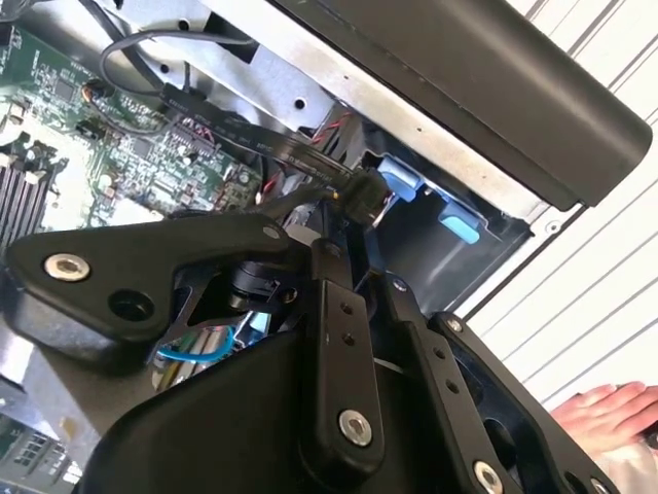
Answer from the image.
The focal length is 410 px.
The camera depth at the black connector at <359, 195> is 12.2 cm.
Between the surface at <343, 135> and the surface at <615, 221>, the one lying at greater depth is the surface at <615, 221>.
The range from the camera to the surface at <50, 294> is 6.2 cm.
Along the camera's viewing axis, the surface at <58, 151> is 29.5 cm out.
From the viewpoint of this photo, the surface at <359, 247> is 14.3 cm away.
